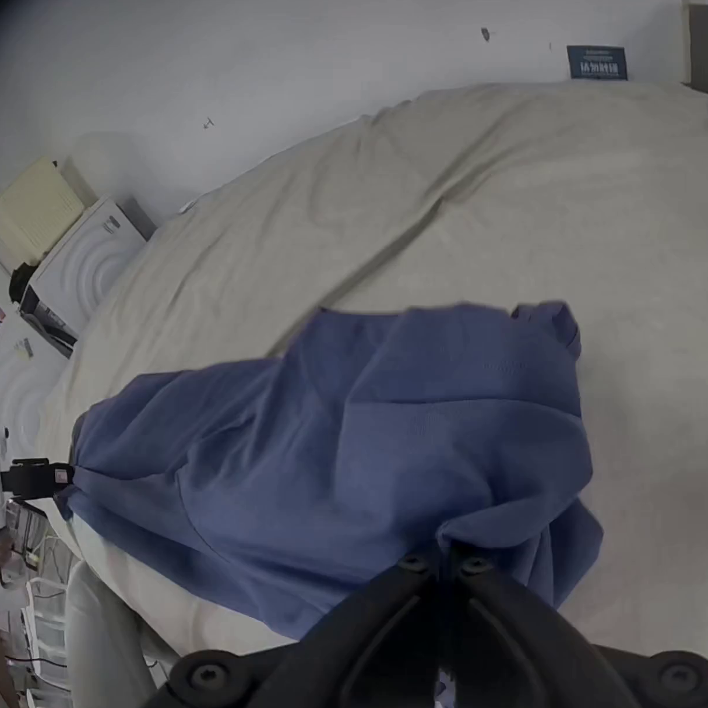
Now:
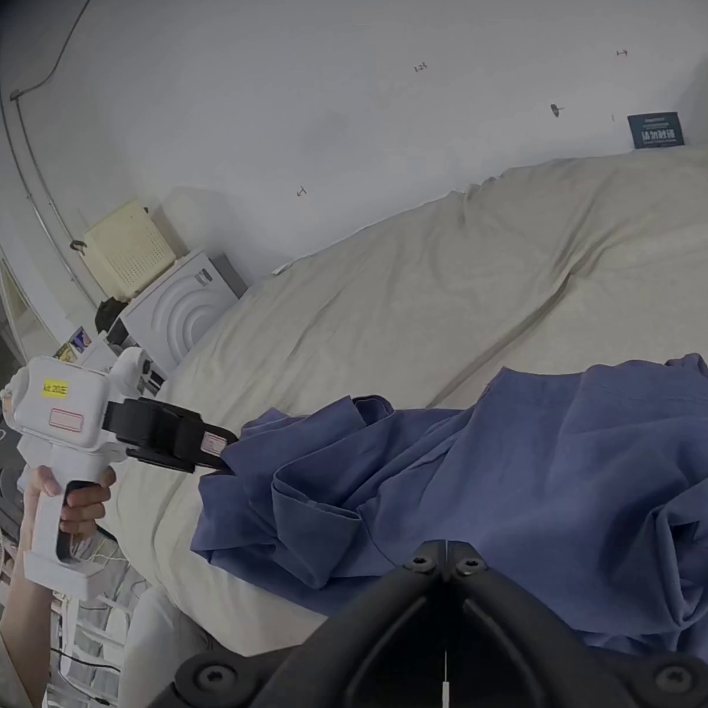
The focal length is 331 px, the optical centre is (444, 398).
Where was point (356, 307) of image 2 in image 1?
[234, 246]
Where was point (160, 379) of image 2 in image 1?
[72, 339]
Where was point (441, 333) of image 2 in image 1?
[299, 272]
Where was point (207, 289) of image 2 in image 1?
[115, 237]
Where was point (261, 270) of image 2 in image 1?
[169, 209]
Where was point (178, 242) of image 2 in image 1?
[87, 192]
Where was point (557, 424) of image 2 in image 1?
[356, 385]
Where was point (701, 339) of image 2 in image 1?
[582, 277]
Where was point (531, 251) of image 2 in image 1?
[413, 176]
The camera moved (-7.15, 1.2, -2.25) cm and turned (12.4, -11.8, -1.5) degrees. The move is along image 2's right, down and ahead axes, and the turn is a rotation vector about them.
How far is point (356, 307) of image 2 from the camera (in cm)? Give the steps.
Match in image 1: (234, 246)
Lens distortion: too large to triangulate
Estimated depth ≈ 50.1 cm
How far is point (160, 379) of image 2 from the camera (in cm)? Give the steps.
Match in image 1: (72, 339)
Lens distortion: too large to triangulate
Estimated depth ≈ 106.1 cm
